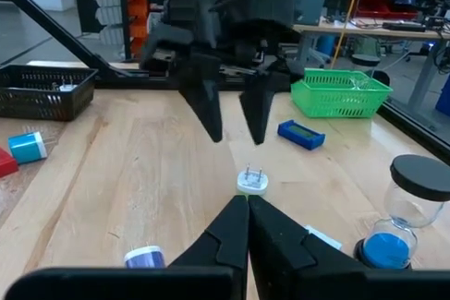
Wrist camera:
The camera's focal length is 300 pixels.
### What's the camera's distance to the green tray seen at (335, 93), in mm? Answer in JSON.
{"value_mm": 499}

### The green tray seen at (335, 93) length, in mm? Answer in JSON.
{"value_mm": 160}

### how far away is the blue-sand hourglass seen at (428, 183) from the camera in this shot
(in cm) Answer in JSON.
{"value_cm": 20}

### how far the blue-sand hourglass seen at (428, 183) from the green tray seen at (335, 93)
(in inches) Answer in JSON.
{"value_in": 13}

